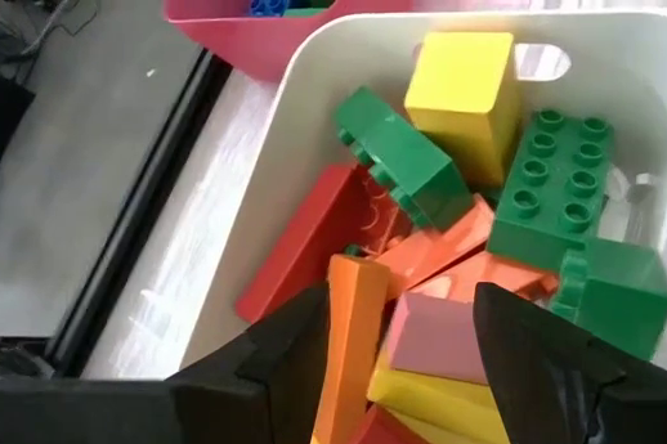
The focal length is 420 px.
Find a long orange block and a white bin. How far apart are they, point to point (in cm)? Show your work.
Long orange block: at (429, 250), depth ≈ 16.8 cm
White bin: at (644, 77), depth ≈ 13.2 cm
Offset across the image ≈ 8.4 cm
Depth offset = 16.8 − 13.2 = 3.6 cm
Total distance = √(offset across the image² + depth offset²) = √(8.4² + 3.6²) = 9.1 cm
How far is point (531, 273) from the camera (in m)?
0.15
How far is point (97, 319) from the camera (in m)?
0.29
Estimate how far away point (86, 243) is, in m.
1.68
